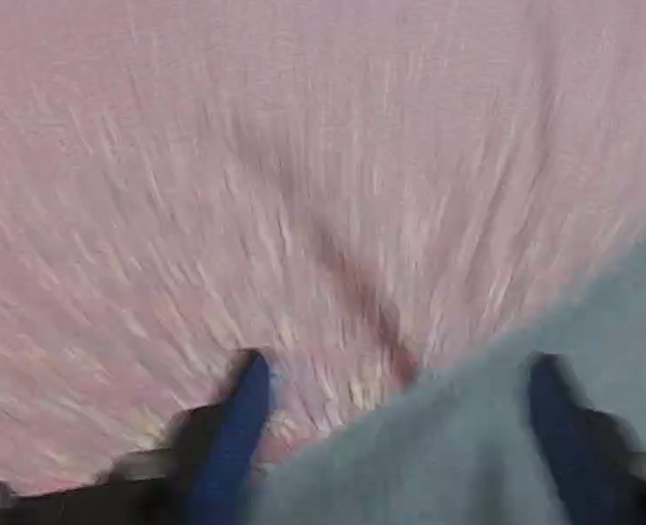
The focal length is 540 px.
Say the depth of the bed seen at [155, 19]. Answer in a sentence. -> The z-distance from the camera to the bed seen at [155, 19] is 12.8 inches.
between the surface at [343, 506] and the surface at [121, 282] which is further from camera
Answer in a sentence. -> Of the surface at [343, 506] and the surface at [121, 282], the camera is farther from the surface at [121, 282].
Is it the surface at [557, 442] or the surface at [137, 225] that's closer to the camera? Answer in a sentence. -> Between the surface at [557, 442] and the surface at [137, 225], the lens is nearest to the surface at [557, 442].
Find the depth of the surface at [48, 92]. Answer in a sentence. -> The depth of the surface at [48, 92] is 10.5 inches.
Estimate depth: the surface at [641, 487]. Answer in a sentence. -> The photo places the surface at [641, 487] at a depth of 2.9 inches.
How far does the surface at [183, 523] lie from the point of view of this shot? Answer in a sentence. -> The z-distance from the camera to the surface at [183, 523] is 3.1 inches.
